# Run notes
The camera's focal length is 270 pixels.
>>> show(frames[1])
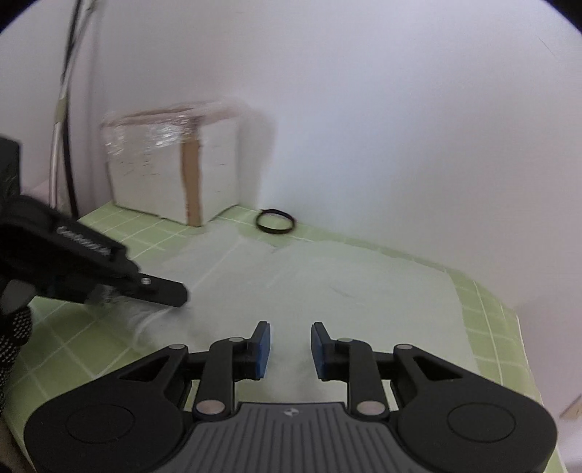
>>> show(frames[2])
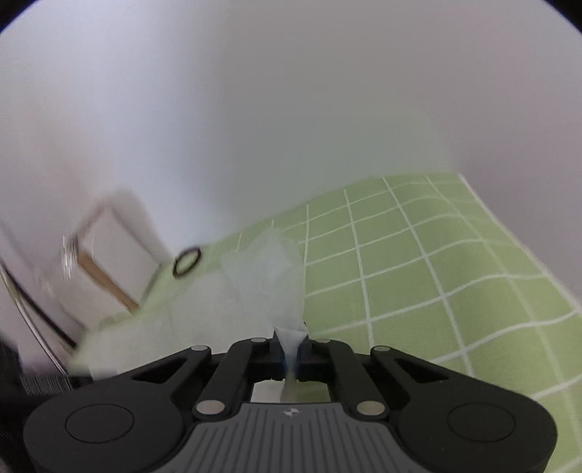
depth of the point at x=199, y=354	8 centimetres
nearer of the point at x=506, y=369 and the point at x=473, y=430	the point at x=473, y=430
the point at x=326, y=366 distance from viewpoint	9 centimetres
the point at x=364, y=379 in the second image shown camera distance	7 centimetres
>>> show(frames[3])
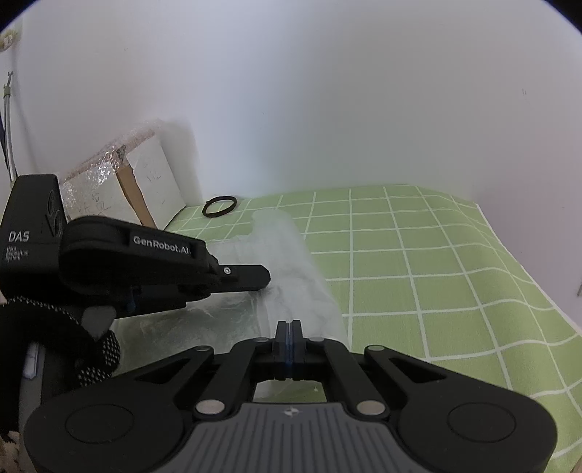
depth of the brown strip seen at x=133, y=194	39 centimetres
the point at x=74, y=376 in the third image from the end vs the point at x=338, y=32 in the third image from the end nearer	the point at x=74, y=376 in the third image from the end
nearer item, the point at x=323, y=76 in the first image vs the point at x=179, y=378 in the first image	the point at x=179, y=378 in the first image
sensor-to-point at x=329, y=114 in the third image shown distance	39 centimetres
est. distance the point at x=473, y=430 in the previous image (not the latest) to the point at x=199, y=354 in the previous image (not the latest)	8 centimetres
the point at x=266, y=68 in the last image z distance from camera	36 centimetres
